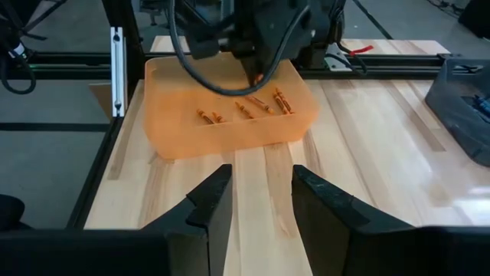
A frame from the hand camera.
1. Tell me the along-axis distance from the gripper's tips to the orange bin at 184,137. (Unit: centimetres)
Around 22.3 centimetres forward.
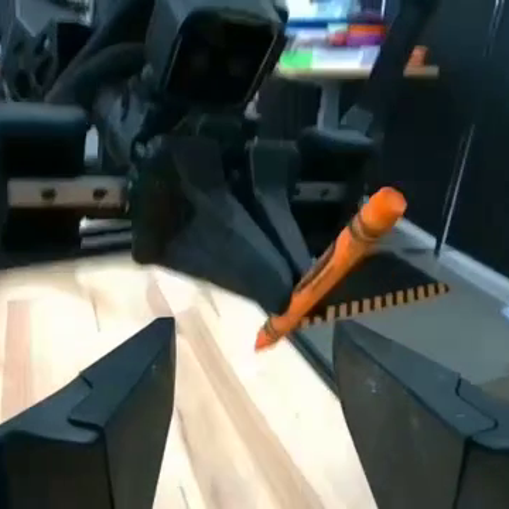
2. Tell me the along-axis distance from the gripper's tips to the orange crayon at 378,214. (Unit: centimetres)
Around 1.5 centimetres forward.
